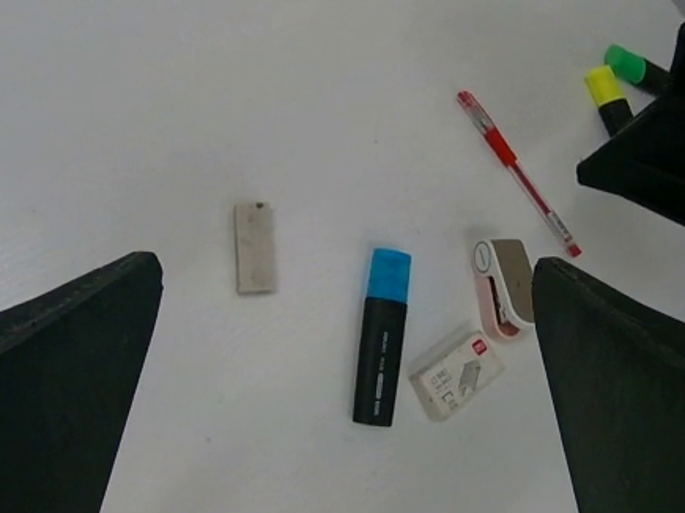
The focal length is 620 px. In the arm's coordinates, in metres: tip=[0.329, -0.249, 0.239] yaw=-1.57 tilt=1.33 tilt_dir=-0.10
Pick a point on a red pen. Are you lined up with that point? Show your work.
Red pen: at (468, 101)
Where the gripper would land, going straight down: (201, 381)
Error right in the picture ≈ 0.170 m
Error up in the picture ≈ 0.211 m
Picture right, in the arm's axes = (cos(yaw), sin(yaw)) = (cos(-1.57), sin(-1.57)) = (0.001, -1.000)
Picture up, in the arm's axes = (-sin(yaw), cos(yaw)) = (1.000, 0.001)
Move = error right · picture right + error up · picture up = 0.170 · (0.001, -1.000) + 0.211 · (1.000, 0.001) = (0.211, -0.170) m
Target = tip + move = (0.329, -0.249) + (0.211, -0.170) = (0.540, -0.419) m
Distance to move = √(0.211² + (-0.170)²) = 0.271 m
Lined up (within 0.02 m)? 0.271 ≥ 0.02, so no
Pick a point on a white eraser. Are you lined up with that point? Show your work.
White eraser: at (254, 217)
Where the gripper would land, going straight down: (201, 381)
Error right in the picture ≈ 0.018 m
Error up in the picture ≈ 0.092 m
Picture right, in the arm's axes = (cos(yaw), sin(yaw)) = (cos(-1.57), sin(-1.57)) = (0.001, -1.000)
Picture up, in the arm's axes = (-sin(yaw), cos(yaw)) = (1.000, 0.001)
Move = error right · picture right + error up · picture up = 0.018 · (0.001, -1.000) + 0.092 · (1.000, 0.001) = (0.092, -0.018) m
Target = tip + move = (0.329, -0.249) + (0.092, -0.018) = (0.421, -0.267) m
Distance to move = √(0.092² + (-0.018)²) = 0.094 m
Lined up (within 0.02 m)? 0.094 ≥ 0.02, so no
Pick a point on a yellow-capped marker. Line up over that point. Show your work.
Yellow-capped marker: at (603, 88)
Where the gripper would land, going straight down: (201, 381)
Error right in the picture ≈ 0.297 m
Error up in the picture ≈ 0.250 m
Picture right, in the arm's axes = (cos(yaw), sin(yaw)) = (cos(-1.57), sin(-1.57)) = (0.001, -1.000)
Picture up, in the arm's axes = (-sin(yaw), cos(yaw)) = (1.000, 0.001)
Move = error right · picture right + error up · picture up = 0.297 · (0.001, -1.000) + 0.250 · (1.000, 0.001) = (0.250, -0.297) m
Target = tip + move = (0.329, -0.249) + (0.250, -0.297) = (0.579, -0.546) m
Distance to move = √(0.250² + (-0.297)²) = 0.388 m
Already lined up (within 0.02 m)? 0.388 ≥ 0.02, so no
